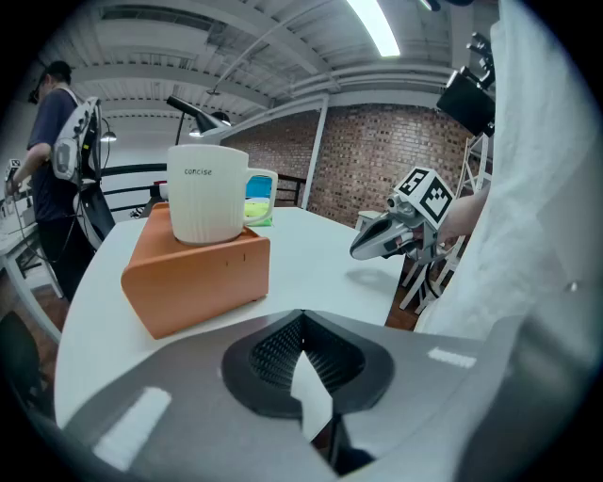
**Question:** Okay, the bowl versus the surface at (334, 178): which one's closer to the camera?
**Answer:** There isn't a bowl in this view.

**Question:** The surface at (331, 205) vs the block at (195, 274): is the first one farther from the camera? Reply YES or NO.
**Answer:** YES

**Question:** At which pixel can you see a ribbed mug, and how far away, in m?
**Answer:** (205, 203), 0.11 meters

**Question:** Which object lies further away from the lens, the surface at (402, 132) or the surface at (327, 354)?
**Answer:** The surface at (402, 132) sits farther back.

